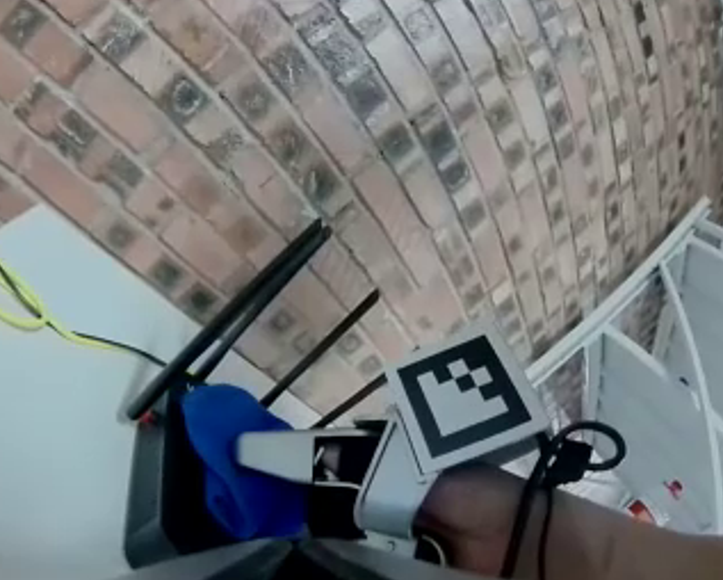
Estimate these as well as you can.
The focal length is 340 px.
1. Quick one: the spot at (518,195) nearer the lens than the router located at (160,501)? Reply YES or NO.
NO
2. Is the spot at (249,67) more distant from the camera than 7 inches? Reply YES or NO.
YES
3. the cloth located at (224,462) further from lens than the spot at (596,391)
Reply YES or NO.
NO
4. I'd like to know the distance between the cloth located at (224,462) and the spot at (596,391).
132.1 centimetres
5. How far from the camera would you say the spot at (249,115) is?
41.4 centimetres
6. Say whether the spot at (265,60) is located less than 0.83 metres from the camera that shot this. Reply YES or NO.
YES
